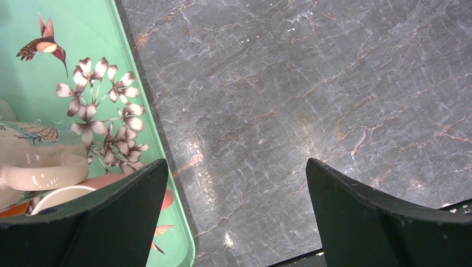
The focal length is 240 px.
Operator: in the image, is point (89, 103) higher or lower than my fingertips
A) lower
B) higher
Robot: B
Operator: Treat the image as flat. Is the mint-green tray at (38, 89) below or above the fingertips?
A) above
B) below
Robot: A
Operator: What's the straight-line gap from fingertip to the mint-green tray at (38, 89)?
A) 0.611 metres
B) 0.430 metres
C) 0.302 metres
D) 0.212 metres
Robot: C
